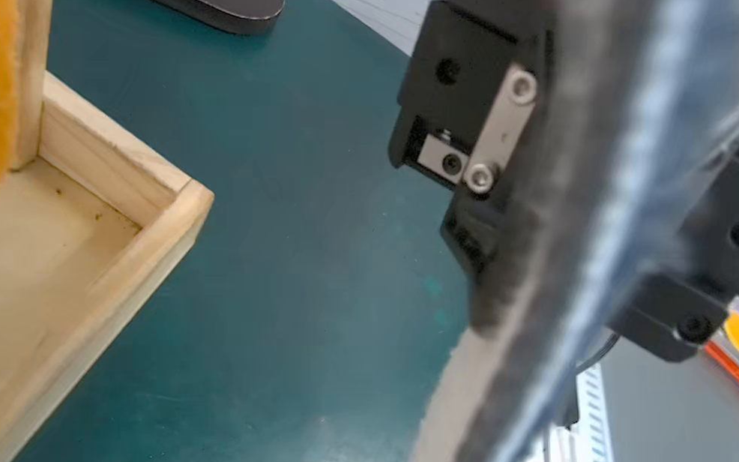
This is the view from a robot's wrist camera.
What's the depth of the surface at (178, 9) in this frame, in centimeters? No need to be exact. 45
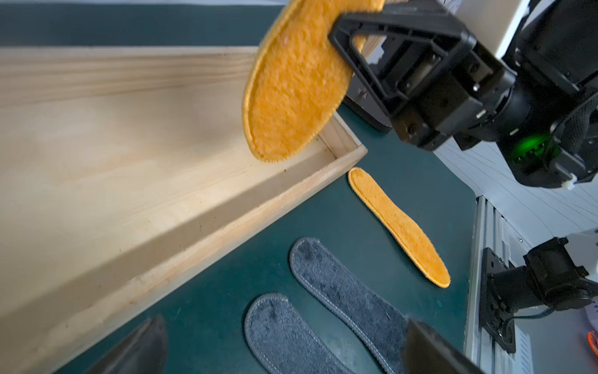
What's the depth of the surface at (128, 214) in this frame, in centimeters? No need to be exact. 24
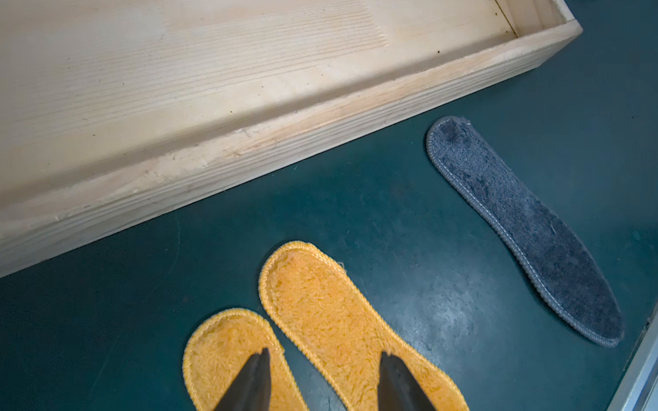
What's the depth of the surface at (489, 38) in this frame, in centimeters? No need to be exact. 34
